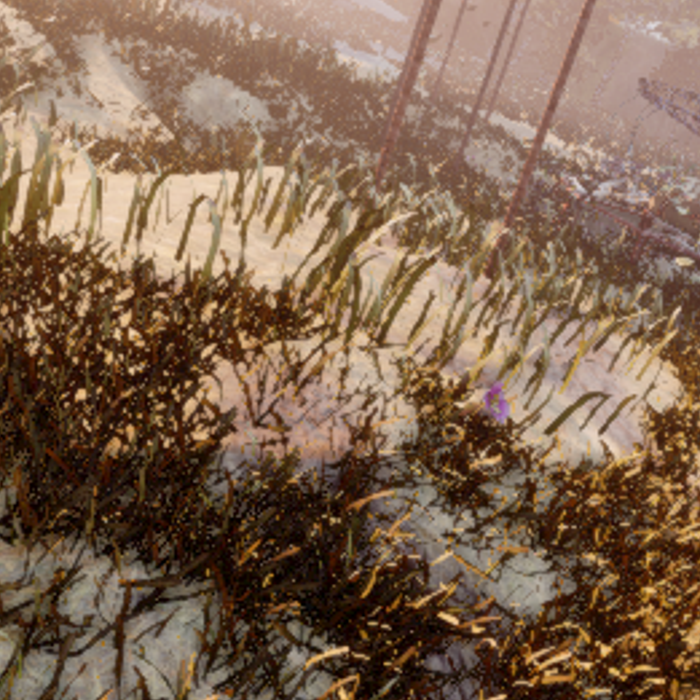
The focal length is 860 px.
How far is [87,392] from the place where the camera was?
5.60 metres

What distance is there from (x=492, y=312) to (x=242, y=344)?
4608mm

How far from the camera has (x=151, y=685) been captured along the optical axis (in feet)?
13.2

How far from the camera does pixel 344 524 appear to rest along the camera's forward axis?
18.1 feet

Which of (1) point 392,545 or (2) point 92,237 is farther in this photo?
(2) point 92,237

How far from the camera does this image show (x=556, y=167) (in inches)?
1064

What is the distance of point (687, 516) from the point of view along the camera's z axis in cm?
792

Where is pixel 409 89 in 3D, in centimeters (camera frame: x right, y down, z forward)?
(93, -388, 1249)

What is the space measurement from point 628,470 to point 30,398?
5603mm

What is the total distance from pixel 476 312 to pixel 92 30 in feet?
37.3

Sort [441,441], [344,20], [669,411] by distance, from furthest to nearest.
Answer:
[344,20] > [669,411] > [441,441]

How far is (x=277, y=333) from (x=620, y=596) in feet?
11.4

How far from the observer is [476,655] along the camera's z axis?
18.7 feet

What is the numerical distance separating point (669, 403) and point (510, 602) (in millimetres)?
5330

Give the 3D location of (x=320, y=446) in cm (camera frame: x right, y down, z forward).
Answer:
(-16, 65, 611)

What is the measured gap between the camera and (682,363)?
1302 cm

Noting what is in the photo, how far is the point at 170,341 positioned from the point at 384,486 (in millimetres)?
1858

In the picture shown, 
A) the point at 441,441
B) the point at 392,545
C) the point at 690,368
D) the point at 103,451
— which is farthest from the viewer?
the point at 690,368

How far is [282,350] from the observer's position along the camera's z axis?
20.8ft

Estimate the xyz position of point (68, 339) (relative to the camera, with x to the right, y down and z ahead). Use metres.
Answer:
(-1.86, -0.10, 6.16)

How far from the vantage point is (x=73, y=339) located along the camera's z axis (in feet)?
20.3

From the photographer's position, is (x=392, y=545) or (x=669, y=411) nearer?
(x=392, y=545)

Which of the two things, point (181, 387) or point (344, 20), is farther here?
point (344, 20)
